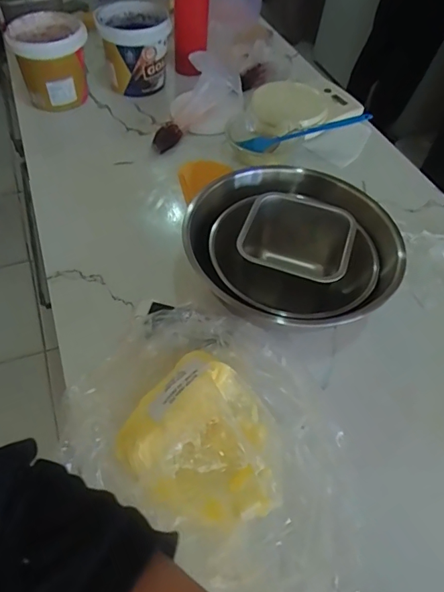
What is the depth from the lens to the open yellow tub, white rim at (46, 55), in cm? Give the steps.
Opposite edges: (49, 10), (49, 111)
True size across the line of sight ≈ 17.9 cm
Size in pixels = 111 - 10 = 101 px
Focal length ≈ 450 px
Distance = focal length * true size / size in pixels = 450 * 17.9 / 101 = 79.8 cm
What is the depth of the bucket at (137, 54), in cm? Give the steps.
Opposite edges: (132, 0), (132, 97)
True size across the line of sight ≈ 18.2 cm
Size in pixels = 97 - 0 = 97 px
Distance = focal length * true size / size in pixels = 450 * 18.2 / 97 = 84.4 cm
